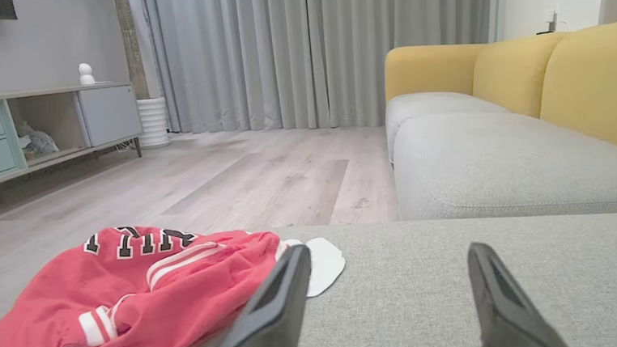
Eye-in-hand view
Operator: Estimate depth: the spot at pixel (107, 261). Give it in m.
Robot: 0.40 meters.
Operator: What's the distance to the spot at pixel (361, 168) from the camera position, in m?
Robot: 2.28 meters.
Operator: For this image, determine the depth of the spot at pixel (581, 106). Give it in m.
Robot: 1.20 meters.
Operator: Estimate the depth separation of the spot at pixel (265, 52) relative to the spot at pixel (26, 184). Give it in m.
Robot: 1.31 meters.
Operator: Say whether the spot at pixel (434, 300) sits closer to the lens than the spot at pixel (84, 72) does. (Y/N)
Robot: Y.
